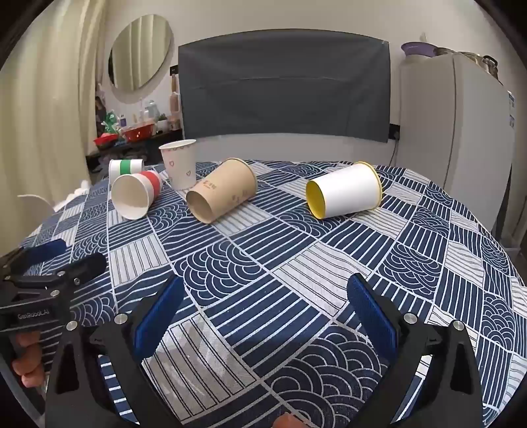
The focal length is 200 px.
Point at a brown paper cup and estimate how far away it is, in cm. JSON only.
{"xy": [231, 183], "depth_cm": 25.7}
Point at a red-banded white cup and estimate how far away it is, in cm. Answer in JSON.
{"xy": [134, 192], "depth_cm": 27.5}
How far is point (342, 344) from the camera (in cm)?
11.7
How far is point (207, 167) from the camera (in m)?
0.49
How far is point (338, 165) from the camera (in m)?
0.46
